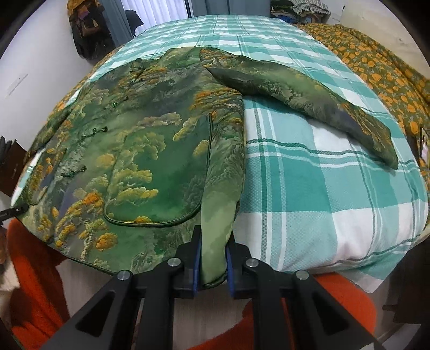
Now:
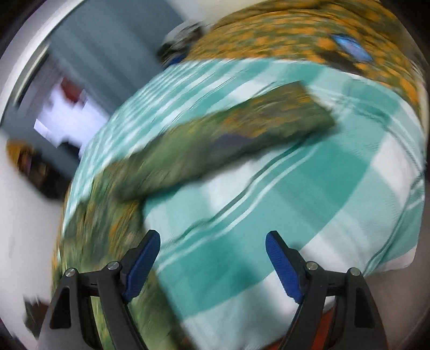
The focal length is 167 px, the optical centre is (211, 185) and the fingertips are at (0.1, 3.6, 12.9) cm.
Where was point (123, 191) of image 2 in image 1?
[231, 75]
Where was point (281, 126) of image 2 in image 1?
[376, 142]
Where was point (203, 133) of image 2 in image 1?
[330, 97]
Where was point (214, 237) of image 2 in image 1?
[312, 164]
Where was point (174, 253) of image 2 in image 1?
[280, 152]
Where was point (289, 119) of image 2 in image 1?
[381, 142]
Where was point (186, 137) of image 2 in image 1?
[315, 88]
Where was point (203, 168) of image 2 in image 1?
[322, 117]
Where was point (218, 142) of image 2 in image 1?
[339, 112]
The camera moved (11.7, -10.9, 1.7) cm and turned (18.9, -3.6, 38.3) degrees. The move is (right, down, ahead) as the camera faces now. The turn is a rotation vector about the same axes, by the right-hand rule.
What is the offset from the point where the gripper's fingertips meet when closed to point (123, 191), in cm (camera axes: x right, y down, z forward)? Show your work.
In image 1: (231, 75)
Lens distortion: large, but it mostly cancels out here
Without the rotation = (231, 75) rotated by (-18.9, 3.6, -38.3) degrees = (191, 145)
Shift in x = 191 - 123 = 68 px
Pixels from centre = 191 - 211 = -20 px
Depth = (focal length * move right - pixels from centre * move ahead) / shift = (167 * 11.7 - (-20) * 1.7) / 68 = (1953.9 - (-34)) / 68 = 1987.9 / 68 = 29.2 cm
Right of the camera ~ -17.2 cm
Down from the camera ~ 1.1 cm
Offset = (right, down, depth) - fingertips = (-17.2, 1.1, 29.2) - (0.1, 3.6, 12.9) = (-17.3, -2.5, 16.3) cm
Between the fingers? no
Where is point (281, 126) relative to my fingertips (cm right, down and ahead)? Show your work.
In image 1: (376, 142)
Lens distortion: too large to triangulate
Depth ~ 17.5 cm
Right of the camera ~ 8.3 cm
Down from the camera ~ -7.0 cm
Offset = (right, down, depth) - fingertips = (8.3, -7.0, 17.5) - (0.1, 3.6, 12.9) = (8.2, -10.6, 4.6) cm
Between the fingers? no
